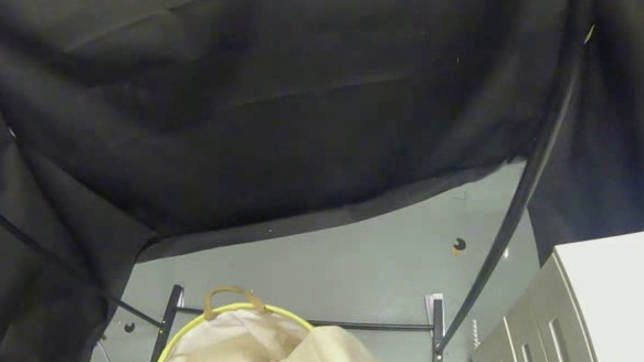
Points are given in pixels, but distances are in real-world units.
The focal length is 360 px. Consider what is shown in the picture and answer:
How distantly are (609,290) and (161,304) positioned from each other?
3.912 ft

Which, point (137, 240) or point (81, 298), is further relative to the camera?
point (137, 240)

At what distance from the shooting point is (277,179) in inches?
46.44

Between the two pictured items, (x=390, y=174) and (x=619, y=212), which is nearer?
(x=619, y=212)

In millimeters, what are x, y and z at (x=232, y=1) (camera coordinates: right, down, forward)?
(-219, -525, 760)

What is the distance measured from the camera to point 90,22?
705mm

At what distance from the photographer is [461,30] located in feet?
2.845

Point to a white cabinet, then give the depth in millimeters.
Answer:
(612, 334), 258 millimeters

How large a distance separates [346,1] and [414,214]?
0.826 meters

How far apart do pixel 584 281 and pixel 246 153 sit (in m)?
0.969

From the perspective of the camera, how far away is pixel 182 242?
125.5 cm

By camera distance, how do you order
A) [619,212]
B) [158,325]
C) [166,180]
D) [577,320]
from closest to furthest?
[577,320], [619,212], [158,325], [166,180]

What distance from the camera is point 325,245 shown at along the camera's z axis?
3.778ft

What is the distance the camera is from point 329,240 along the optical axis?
1168 millimetres

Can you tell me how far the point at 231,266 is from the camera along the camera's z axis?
3.700 ft

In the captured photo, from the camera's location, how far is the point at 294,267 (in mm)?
1092

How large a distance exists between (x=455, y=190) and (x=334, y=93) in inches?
25.26

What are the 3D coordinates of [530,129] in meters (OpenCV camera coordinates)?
(0.776, -0.256, 1.153)
